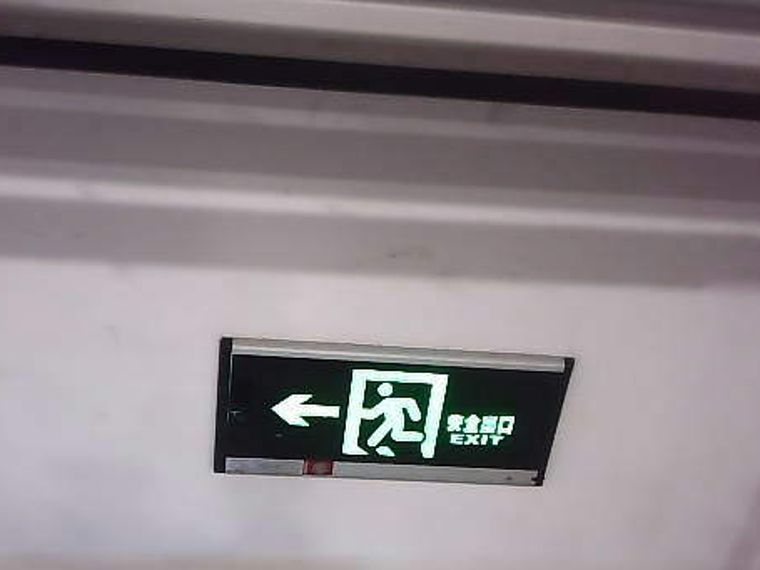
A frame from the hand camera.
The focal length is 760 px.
the exit sign len ... 37.0 cm
